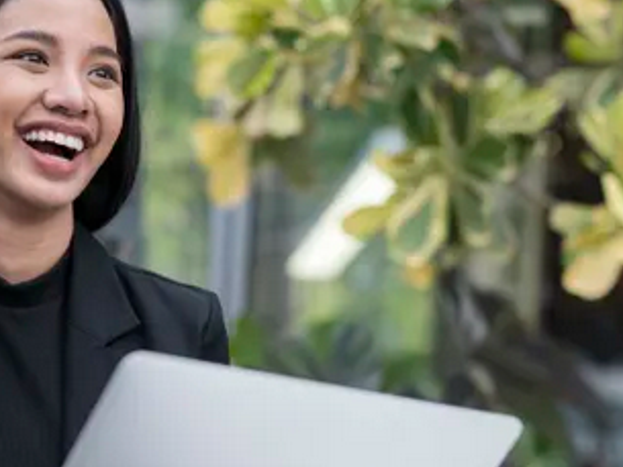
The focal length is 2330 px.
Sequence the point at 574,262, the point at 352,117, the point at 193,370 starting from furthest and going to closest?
the point at 352,117 → the point at 574,262 → the point at 193,370

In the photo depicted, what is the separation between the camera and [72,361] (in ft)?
5.91

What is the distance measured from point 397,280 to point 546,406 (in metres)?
0.36

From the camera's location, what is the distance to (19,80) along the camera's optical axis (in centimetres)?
177

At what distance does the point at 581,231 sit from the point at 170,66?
3.88ft

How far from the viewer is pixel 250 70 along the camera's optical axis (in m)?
3.33

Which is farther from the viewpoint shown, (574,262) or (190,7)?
(190,7)

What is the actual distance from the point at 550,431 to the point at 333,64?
107 centimetres

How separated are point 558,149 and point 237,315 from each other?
0.65 metres

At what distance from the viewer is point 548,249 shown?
435 centimetres

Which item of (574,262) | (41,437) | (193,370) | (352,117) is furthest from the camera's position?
(352,117)

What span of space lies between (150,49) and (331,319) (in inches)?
23.1

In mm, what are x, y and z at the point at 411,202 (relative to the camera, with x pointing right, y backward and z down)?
(141, -3298, -43)

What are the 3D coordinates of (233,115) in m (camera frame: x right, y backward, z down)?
(-0.12, -3.56, -0.18)

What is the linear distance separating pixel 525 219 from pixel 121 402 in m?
2.90

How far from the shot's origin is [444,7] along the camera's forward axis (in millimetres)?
3344

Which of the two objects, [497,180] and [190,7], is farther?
[190,7]

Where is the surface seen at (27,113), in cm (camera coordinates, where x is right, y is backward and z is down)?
(-22, -178, -9)

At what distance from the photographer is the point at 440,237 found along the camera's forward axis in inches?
129

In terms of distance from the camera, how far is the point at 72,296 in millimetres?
1841

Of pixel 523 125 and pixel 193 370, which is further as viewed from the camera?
pixel 523 125

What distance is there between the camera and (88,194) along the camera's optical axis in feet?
6.32

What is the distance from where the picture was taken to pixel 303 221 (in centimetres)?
431
